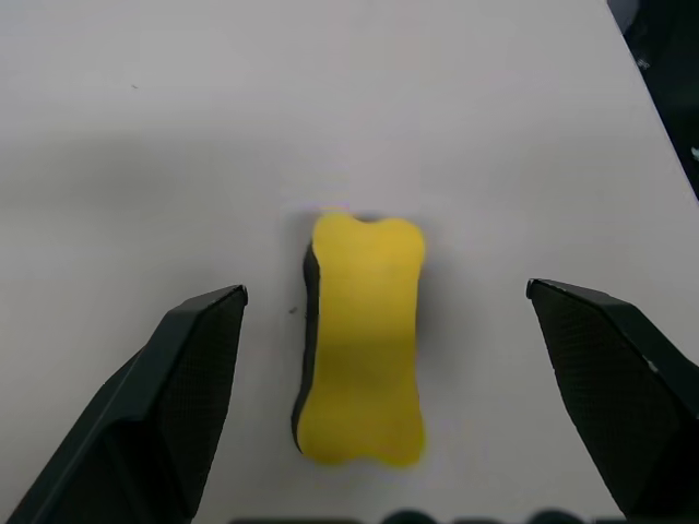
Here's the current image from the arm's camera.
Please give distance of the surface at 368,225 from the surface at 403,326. It's about 34 millimetres.
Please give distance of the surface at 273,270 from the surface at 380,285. It's about 39 millimetres.
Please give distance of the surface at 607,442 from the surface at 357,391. It's about 63 millimetres.
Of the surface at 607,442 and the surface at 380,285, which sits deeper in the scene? It would be the surface at 380,285.
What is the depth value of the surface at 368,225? About 137 millimetres.
